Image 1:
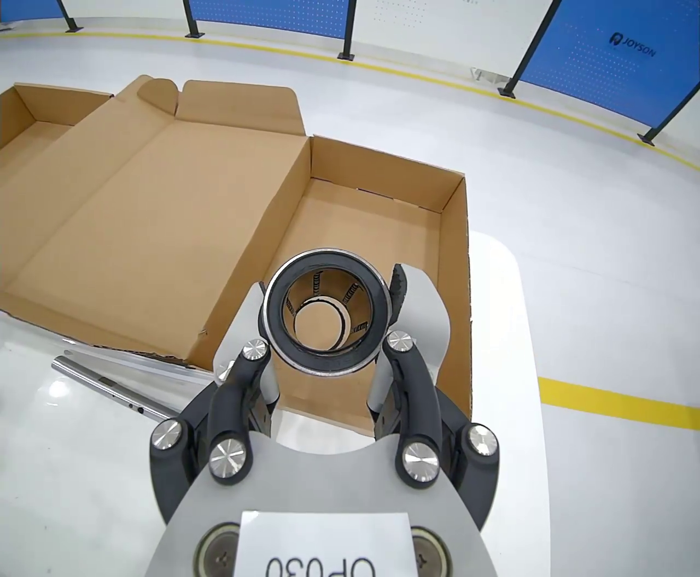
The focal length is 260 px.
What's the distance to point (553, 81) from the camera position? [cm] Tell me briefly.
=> Looking through the camera, point (553, 81) is about 193.9cm away.
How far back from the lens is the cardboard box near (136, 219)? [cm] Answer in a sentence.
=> Looking through the camera, the cardboard box near (136, 219) is about 27.0cm away.
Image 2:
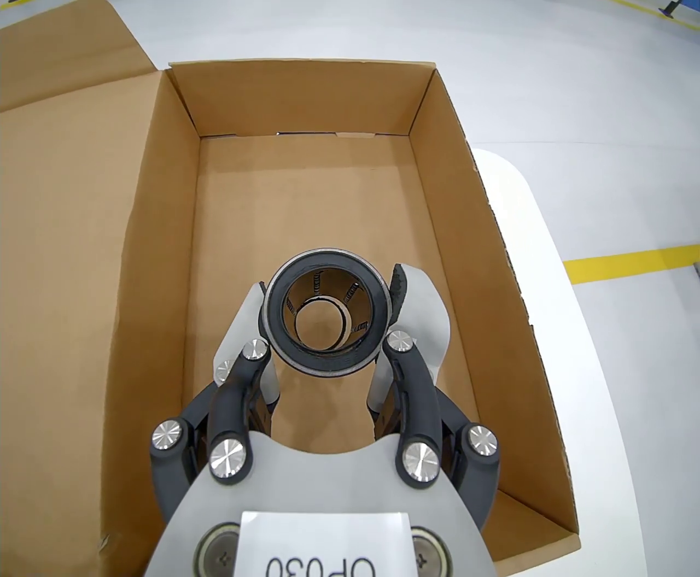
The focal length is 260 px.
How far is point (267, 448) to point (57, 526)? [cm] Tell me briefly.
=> From point (267, 448) to point (57, 526) it is 12.3cm.
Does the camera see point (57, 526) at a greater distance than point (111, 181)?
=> no
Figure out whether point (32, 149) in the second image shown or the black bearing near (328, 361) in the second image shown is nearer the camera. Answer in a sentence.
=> The nearer to the camera, of the black bearing near (328, 361) in the second image shown and point (32, 149) in the second image shown, is the black bearing near (328, 361) in the second image shown.
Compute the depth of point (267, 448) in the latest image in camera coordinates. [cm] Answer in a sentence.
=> Measured from the camera, point (267, 448) in the latest image is 6.3cm away.
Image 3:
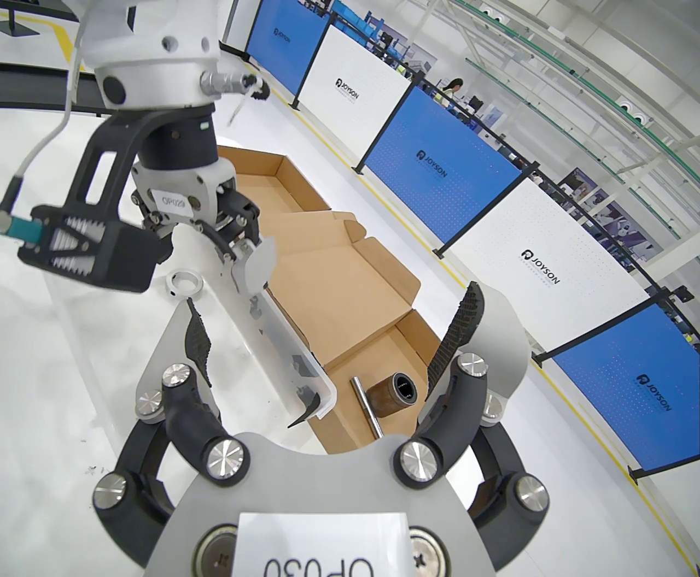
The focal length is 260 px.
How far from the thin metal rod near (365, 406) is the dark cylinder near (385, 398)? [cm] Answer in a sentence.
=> The distance from the dark cylinder near (385, 398) to the thin metal rod near (365, 406) is 4.0cm.
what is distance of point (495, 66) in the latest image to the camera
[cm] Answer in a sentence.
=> From the lens, point (495, 66) in the latest image is about 372.2cm away.
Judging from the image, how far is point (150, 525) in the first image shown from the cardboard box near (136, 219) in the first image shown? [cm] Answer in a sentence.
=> Taking depth into account, point (150, 525) in the first image shown and the cardboard box near (136, 219) in the first image shown are 26.5cm apart.
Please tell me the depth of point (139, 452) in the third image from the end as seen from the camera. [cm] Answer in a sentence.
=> The camera is separated from point (139, 452) in the third image from the end by 21.4cm.
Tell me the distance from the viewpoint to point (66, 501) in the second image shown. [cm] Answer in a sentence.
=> Along the camera's viewing axis, point (66, 501) in the second image shown is 10.4cm out.
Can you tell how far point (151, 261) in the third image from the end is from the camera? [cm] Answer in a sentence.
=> Point (151, 261) in the third image from the end sits 24.1cm from the camera.
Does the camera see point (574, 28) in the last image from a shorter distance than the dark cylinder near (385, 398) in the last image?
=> no
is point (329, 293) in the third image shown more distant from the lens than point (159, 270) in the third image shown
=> yes
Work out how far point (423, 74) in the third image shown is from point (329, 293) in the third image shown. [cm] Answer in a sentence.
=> distance from point (423, 74) in the third image shown to point (329, 293) in the third image shown is roughly 302.7cm
